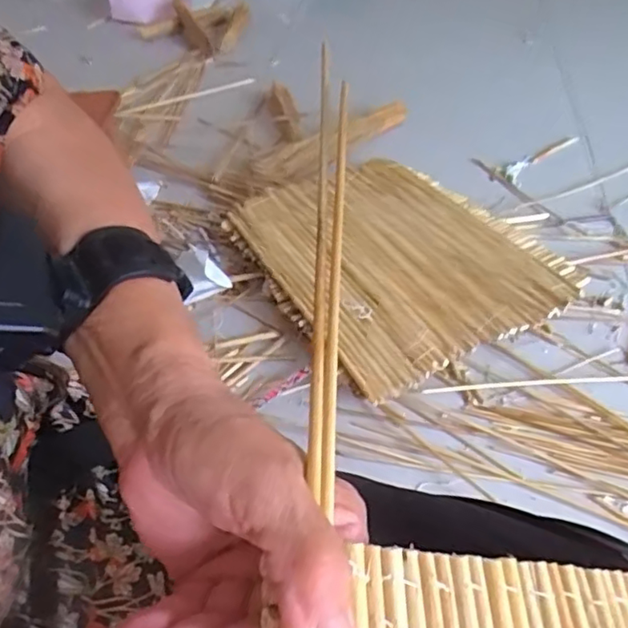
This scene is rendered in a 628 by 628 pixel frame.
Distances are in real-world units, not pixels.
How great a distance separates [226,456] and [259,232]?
82.3 cm

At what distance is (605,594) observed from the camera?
24.2 centimetres

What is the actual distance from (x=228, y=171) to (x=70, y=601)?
1.010 metres

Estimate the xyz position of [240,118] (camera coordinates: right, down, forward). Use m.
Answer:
(-0.159, -0.423, 1.289)

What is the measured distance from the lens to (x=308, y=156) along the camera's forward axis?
1.072 meters

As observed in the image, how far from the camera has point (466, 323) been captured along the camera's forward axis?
33.57 inches

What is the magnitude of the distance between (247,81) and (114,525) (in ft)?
4.066

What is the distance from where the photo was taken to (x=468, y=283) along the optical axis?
3.001ft

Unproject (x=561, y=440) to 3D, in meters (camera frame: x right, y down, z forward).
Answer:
(0.322, 0.165, 0.772)

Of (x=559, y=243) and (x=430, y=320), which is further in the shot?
(x=559, y=243)

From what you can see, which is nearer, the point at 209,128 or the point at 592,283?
the point at 592,283

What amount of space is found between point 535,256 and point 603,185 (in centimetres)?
28.3

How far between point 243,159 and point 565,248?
629mm

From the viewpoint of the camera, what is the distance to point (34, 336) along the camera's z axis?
240mm

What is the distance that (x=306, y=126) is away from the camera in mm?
1195

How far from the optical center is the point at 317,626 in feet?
0.580

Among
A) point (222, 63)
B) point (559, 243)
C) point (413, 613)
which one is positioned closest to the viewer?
point (413, 613)

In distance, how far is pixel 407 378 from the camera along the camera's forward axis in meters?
0.793

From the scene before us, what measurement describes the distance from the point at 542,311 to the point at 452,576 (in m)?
0.703

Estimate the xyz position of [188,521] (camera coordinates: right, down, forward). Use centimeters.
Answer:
(-4.8, 8.0, 23.0)

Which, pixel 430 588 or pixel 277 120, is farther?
pixel 277 120

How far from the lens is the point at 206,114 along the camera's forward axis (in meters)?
1.303

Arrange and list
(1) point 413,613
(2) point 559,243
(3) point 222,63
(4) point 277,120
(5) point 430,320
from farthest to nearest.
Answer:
(3) point 222,63 > (4) point 277,120 > (2) point 559,243 > (5) point 430,320 > (1) point 413,613
